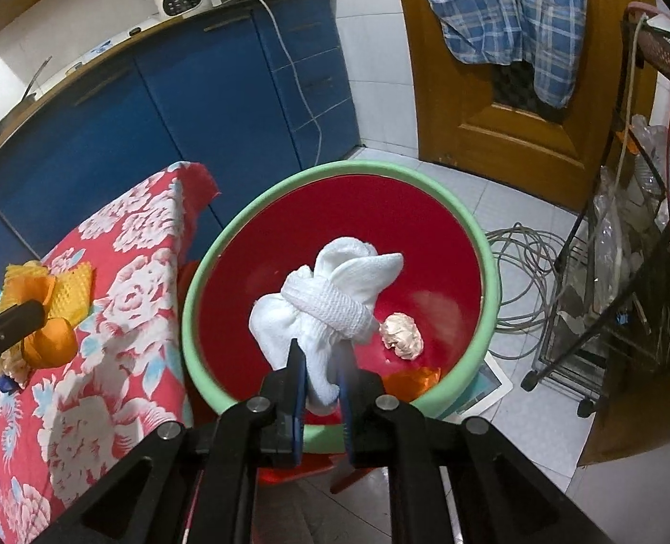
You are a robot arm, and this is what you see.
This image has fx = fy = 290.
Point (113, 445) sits 12.6cm from the camera.
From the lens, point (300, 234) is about 31.9cm away.
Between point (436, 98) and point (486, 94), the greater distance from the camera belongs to point (436, 98).
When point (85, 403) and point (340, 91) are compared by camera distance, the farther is point (340, 91).
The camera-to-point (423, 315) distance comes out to 37.1cm.
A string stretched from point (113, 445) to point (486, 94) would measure 116.0cm.
